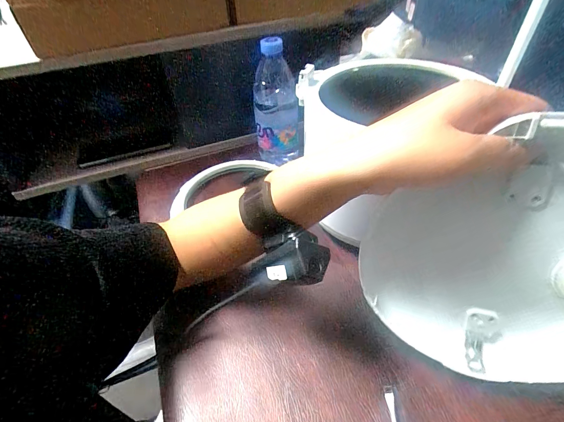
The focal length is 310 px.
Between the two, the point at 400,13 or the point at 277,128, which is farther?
the point at 400,13

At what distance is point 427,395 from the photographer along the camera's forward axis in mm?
289

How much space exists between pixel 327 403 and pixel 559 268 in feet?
0.72

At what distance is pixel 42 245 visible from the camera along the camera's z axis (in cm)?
24.5

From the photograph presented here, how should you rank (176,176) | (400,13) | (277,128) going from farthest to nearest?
(400,13)
(176,176)
(277,128)

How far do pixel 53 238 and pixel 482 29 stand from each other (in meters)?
0.94

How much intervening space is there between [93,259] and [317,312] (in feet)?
0.76

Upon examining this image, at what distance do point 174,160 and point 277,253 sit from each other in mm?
388

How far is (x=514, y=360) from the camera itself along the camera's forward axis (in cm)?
27.6

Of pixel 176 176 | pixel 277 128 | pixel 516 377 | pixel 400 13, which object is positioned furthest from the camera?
pixel 400 13

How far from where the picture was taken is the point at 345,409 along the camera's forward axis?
11.22 inches

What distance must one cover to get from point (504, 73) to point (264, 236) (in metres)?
0.52

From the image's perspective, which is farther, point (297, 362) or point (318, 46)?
point (318, 46)

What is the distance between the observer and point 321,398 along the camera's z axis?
0.29 m

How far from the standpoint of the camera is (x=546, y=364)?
264 millimetres

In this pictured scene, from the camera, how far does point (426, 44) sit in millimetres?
780

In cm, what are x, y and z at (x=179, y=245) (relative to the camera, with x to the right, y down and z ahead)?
(-10.4, 3.5, 31.2)

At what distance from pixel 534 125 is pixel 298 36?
423mm

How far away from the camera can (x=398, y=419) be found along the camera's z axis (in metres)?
0.28

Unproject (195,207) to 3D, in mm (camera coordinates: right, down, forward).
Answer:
(-88, -3, 313)

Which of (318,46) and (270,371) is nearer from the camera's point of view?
(270,371)

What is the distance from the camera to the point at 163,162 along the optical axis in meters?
0.56

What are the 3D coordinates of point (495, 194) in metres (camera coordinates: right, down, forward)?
(0.153, -0.012, 0.226)
